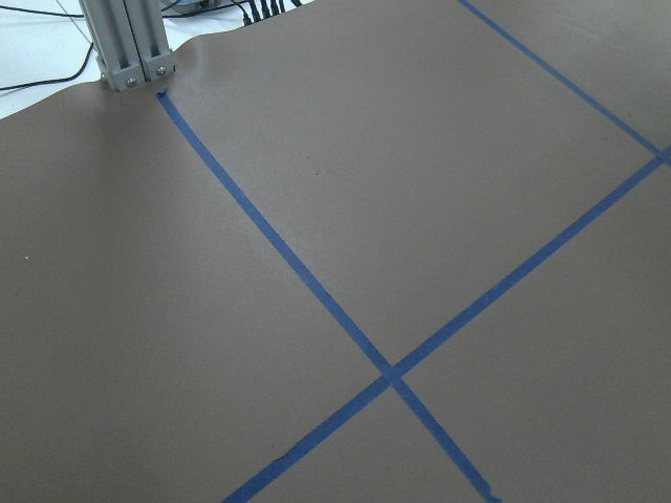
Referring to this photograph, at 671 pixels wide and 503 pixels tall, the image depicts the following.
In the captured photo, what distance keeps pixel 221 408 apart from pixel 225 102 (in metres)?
0.300

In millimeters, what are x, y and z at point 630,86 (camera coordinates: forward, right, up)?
(568, 346, 196)

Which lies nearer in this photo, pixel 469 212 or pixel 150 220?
pixel 150 220

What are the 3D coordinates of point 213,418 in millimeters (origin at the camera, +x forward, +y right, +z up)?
(339, -85, -115)

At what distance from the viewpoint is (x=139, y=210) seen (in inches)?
16.37

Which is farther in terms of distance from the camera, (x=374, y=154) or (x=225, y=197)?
(x=374, y=154)

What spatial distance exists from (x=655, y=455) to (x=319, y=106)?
1.371ft

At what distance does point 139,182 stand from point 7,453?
228 millimetres

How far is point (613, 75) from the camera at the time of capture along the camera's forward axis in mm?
575

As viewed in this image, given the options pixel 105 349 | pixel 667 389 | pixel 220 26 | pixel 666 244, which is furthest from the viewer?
pixel 220 26

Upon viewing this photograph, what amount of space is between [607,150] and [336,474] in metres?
0.427

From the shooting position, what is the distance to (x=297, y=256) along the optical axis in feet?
1.344

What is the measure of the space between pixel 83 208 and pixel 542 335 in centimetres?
39.6

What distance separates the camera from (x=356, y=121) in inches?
19.47

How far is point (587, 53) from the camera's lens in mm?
590

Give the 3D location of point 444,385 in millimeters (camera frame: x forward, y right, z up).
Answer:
(368, 82, -100)

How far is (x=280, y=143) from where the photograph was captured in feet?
1.541

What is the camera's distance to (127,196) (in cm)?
42.1

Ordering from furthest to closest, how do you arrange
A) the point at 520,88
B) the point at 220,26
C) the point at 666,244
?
the point at 220,26 > the point at 520,88 > the point at 666,244

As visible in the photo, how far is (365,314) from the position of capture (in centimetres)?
38.9

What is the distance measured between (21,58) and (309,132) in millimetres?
415

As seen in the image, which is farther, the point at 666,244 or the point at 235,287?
the point at 666,244

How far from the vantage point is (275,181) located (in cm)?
44.6
